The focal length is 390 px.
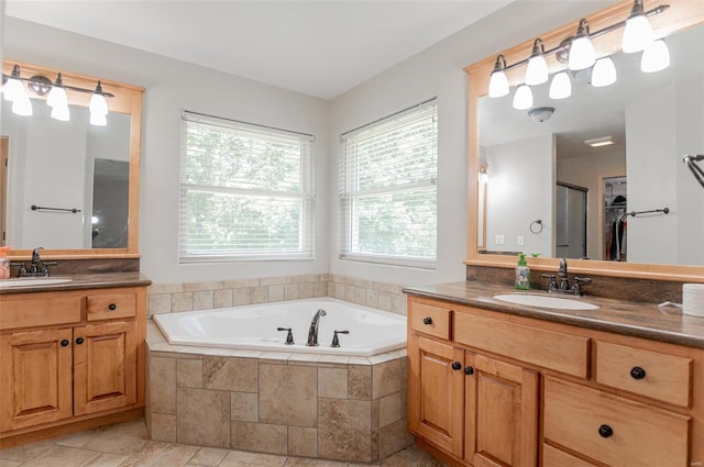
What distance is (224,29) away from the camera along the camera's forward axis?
2541mm

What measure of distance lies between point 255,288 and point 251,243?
391mm

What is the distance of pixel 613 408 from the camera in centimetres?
131

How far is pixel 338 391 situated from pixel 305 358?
9.4 inches

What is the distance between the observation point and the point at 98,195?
8.88ft

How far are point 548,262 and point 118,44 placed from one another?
3164 millimetres

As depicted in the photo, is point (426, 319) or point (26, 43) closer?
point (426, 319)

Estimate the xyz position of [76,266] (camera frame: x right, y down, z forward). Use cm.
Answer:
(-187, 22, 263)

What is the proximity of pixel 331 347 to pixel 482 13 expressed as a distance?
7.15 feet

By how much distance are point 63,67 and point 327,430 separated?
286 centimetres

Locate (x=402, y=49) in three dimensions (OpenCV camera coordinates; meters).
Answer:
(0.36, -1.33, 2.81)

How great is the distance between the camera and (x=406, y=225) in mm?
3025

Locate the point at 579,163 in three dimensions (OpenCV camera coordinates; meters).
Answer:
(1.18, -0.37, 2.02)

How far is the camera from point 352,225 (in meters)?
3.58

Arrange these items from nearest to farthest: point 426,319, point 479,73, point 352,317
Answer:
point 426,319
point 479,73
point 352,317

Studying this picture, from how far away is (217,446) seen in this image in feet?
6.88

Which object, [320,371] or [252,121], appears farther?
[252,121]

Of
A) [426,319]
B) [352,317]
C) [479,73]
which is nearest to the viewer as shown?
[426,319]

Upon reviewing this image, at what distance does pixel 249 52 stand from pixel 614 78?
2.31 metres

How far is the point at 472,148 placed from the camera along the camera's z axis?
97.6 inches

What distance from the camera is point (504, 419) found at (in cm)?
164

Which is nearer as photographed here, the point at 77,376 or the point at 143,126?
the point at 77,376

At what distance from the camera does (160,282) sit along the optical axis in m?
2.93
